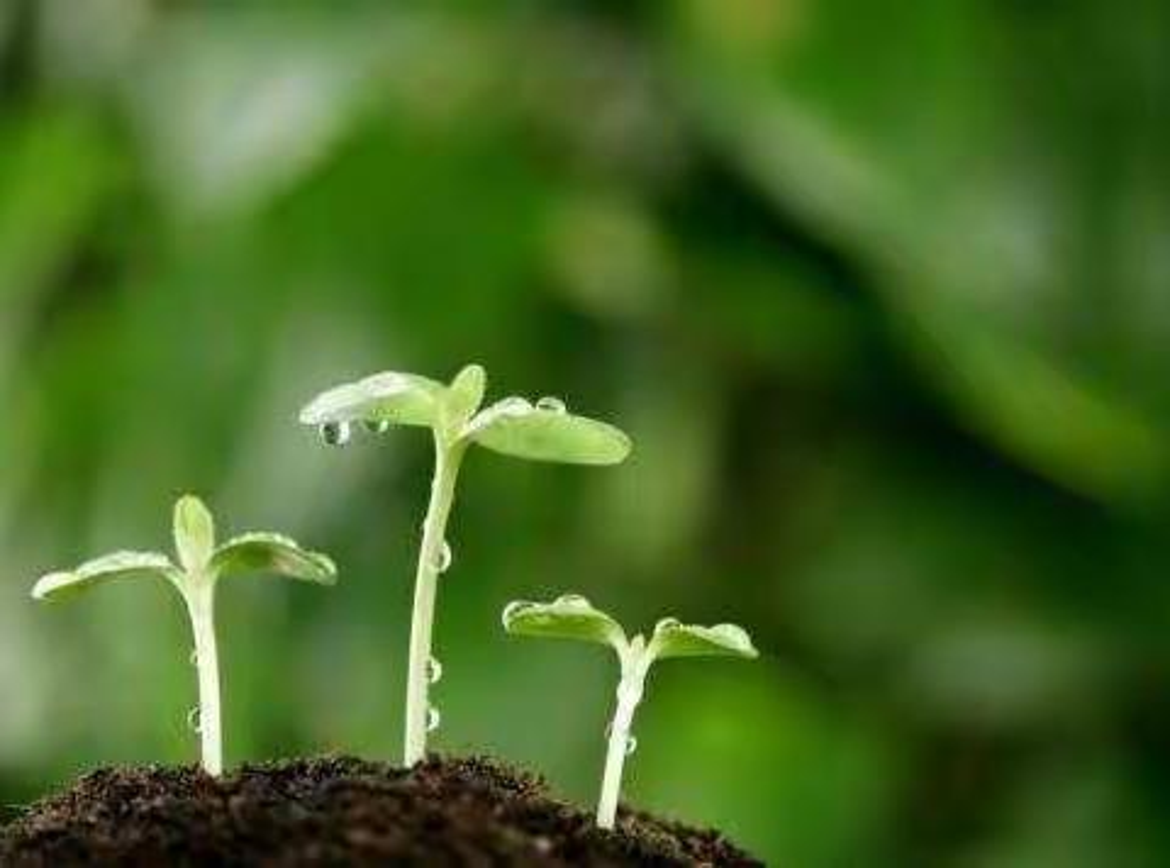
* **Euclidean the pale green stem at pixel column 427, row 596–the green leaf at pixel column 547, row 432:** 2.9 centimeters
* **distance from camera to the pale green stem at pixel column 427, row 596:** 48.5 centimeters
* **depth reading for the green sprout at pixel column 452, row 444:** 48.4 centimeters
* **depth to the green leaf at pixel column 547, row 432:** 47.3 centimeters
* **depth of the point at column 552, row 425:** 47.3 centimeters
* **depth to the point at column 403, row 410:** 47.6 centimeters
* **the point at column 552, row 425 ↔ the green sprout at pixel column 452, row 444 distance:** 1.7 centimeters
